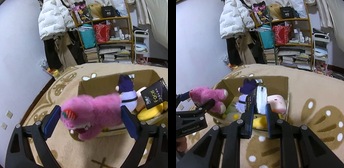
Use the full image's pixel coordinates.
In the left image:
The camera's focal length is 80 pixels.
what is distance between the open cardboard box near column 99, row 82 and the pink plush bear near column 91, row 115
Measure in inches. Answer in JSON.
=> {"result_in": 5.7}
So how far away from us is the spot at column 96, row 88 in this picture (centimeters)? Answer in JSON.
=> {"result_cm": 24.7}
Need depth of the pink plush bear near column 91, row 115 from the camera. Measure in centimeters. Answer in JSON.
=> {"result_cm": 9.6}
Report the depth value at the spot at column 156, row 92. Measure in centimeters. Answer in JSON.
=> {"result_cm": 10.8}
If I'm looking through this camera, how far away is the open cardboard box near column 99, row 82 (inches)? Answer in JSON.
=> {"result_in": 9.0}
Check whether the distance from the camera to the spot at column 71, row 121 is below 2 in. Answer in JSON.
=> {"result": false}
